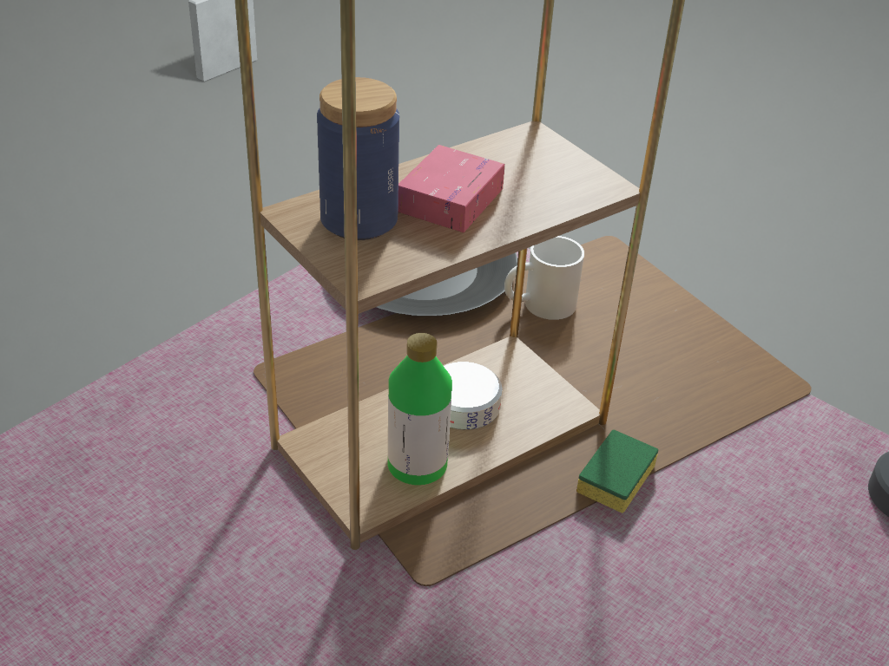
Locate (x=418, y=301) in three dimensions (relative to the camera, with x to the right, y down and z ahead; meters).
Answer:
(-0.034, -0.041, 1.449)

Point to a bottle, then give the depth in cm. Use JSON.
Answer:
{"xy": [419, 414], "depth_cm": 112.3}

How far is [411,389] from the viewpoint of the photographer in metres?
1.112

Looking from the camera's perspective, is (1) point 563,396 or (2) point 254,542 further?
(1) point 563,396

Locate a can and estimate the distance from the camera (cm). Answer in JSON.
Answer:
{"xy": [473, 395], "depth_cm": 125.0}

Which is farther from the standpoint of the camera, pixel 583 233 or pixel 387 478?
pixel 583 233

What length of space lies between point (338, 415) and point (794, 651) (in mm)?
541

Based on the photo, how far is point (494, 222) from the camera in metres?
1.043

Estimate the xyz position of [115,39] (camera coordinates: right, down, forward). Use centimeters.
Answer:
(-103.0, -92.1, 348.9)

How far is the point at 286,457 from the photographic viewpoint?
1226 mm

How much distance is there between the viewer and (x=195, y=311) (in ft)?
8.067

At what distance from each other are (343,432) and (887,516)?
599mm

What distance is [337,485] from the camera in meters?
1.184

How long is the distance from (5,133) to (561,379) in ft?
7.304

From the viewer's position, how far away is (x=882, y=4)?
155.88 inches

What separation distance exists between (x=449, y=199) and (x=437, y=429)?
0.257 m

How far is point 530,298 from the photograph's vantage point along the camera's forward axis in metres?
1.440

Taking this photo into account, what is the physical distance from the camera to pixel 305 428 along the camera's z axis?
124.8 cm

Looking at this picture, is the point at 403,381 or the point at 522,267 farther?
the point at 522,267
